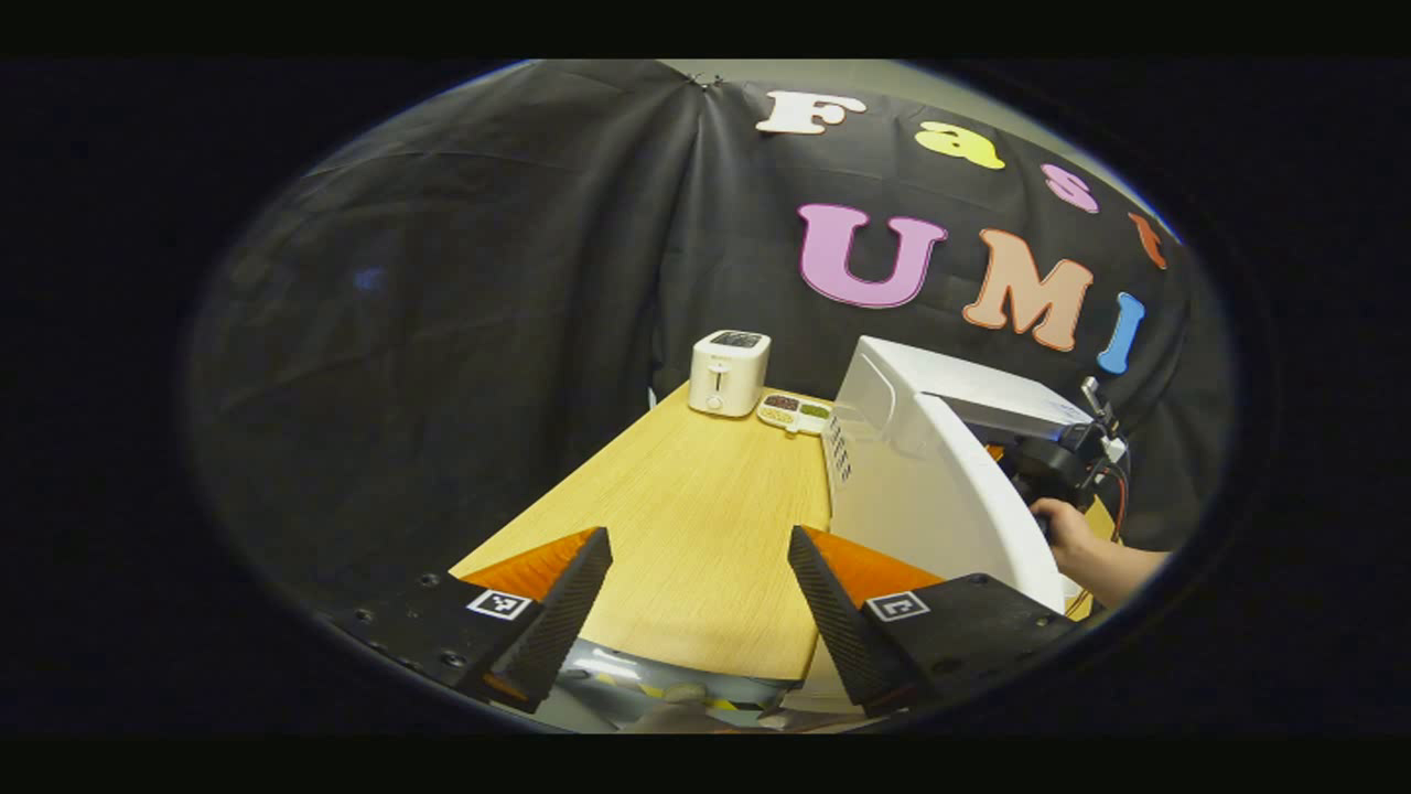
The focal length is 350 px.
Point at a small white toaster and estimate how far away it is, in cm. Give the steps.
Location: (729, 371)
Opposite edges: (690, 368), (763, 378)
Size in pixels = sqrt((763 - 690)^2 + (378 - 368)^2) = 74 px
Real size: about 13.4 cm
Depth = focal length * real size / size in pixels = 350 * 13.4 / 74 = 63.4 cm
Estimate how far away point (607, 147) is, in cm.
47.0
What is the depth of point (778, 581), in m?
0.301
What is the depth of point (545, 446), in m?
0.638
